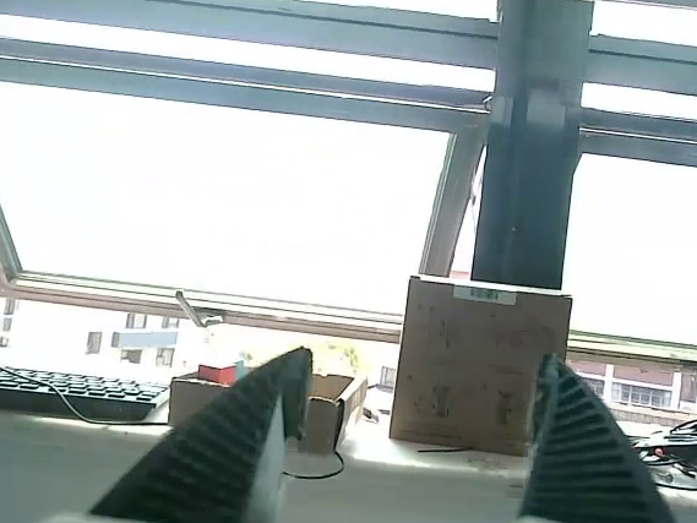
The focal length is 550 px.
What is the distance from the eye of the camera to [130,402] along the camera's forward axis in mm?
653

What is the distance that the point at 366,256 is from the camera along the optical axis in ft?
3.39

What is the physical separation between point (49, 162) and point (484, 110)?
0.76 metres

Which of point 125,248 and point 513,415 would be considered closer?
point 513,415

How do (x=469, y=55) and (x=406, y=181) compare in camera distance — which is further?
(x=406, y=181)

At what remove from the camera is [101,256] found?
1076 mm

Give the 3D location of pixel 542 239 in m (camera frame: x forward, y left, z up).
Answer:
(0.691, -0.244, 0.028)

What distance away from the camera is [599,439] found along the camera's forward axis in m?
0.09

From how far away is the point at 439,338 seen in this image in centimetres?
59.8

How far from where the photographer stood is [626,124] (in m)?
0.78

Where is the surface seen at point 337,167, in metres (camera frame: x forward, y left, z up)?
(0.951, 0.019, 0.163)

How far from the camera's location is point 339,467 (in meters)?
0.58

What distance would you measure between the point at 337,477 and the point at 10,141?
824 mm

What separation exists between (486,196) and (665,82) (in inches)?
11.19

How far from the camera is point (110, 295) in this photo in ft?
3.40

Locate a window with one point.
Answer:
[200, 169]

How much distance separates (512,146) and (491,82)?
0.15 metres

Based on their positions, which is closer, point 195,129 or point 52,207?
point 195,129
